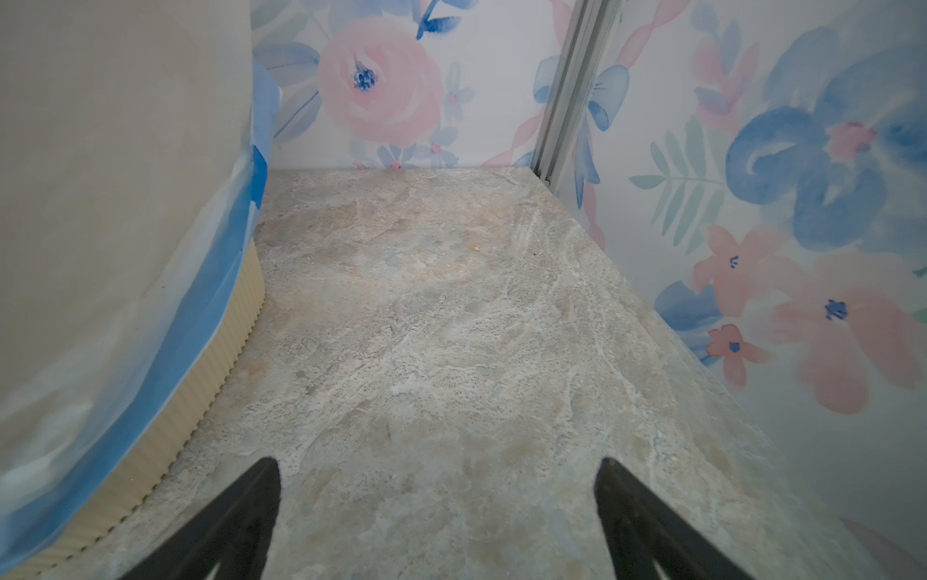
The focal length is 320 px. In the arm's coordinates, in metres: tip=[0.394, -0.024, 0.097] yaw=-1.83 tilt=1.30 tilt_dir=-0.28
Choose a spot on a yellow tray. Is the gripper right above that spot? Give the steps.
Yellow tray: at (123, 490)
Going straight down, the gripper lands at: (427, 552)
Offset right in the picture ~ -0.133 m
Offset up in the picture ~ 0.011 m
Picture right, in the arm's axes = (cos(yaw), sin(yaw)) = (cos(-1.83), sin(-1.83)) = (-0.256, -0.967)
Picture up, in the arm's axes = (-sin(yaw), cos(yaw)) = (0.967, -0.256)
Move = offset right * picture right + offset up * picture up = -0.133 * (-0.256, -0.967) + 0.011 * (0.967, -0.256) = (0.045, 0.126) m
New position = tip + move = (0.394, -0.024) + (0.045, 0.126) = (0.439, 0.102) m
Distance to move = sqrt(0.045**2 + 0.126**2) = 0.134 m
Lined up (within 0.02 m)? 0.134 >= 0.02, so no
